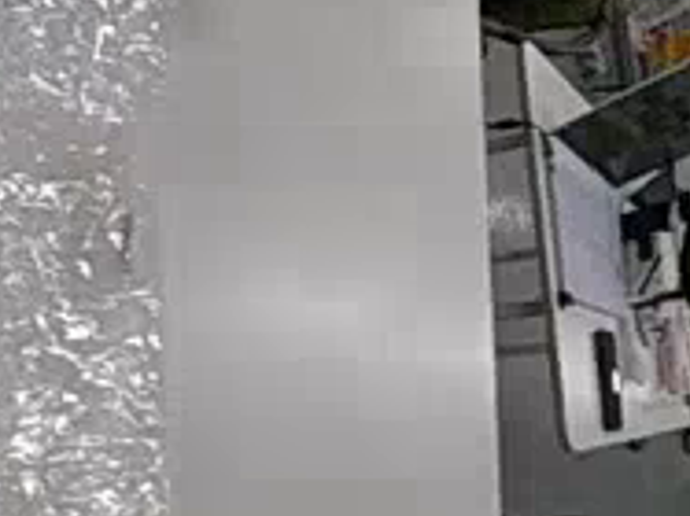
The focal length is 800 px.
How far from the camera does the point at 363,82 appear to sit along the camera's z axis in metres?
0.49

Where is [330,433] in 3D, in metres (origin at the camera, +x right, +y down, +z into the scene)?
(-0.008, 0.089, 0.406)

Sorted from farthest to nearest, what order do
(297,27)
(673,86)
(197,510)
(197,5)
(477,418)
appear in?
(673,86) → (477,418) → (297,27) → (197,5) → (197,510)

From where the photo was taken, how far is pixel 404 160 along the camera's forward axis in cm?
51.8

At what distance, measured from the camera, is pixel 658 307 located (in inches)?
59.33

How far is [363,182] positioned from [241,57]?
11.6cm

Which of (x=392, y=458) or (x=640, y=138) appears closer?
(x=392, y=458)

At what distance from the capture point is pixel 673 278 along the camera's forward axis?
54.39 inches

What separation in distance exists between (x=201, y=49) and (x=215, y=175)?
0.189ft

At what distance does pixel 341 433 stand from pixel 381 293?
93 mm

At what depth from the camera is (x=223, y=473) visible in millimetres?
333

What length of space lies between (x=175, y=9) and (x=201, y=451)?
189 mm

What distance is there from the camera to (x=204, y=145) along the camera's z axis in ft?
1.16

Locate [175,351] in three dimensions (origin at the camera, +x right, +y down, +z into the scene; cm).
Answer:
(-6.9, 3.8, 32.0)

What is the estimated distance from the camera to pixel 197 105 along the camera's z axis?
13.88 inches

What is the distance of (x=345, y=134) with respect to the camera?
18.07 inches

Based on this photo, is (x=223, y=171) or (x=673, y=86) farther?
(x=673, y=86)

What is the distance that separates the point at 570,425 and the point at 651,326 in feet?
1.74

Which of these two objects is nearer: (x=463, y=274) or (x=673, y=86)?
(x=463, y=274)

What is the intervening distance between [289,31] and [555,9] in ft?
4.03

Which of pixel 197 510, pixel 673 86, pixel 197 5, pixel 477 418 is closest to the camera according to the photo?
pixel 197 510

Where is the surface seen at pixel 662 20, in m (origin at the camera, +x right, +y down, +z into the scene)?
(2.044, -1.540, 5.231)

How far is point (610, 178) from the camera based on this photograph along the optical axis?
1410mm
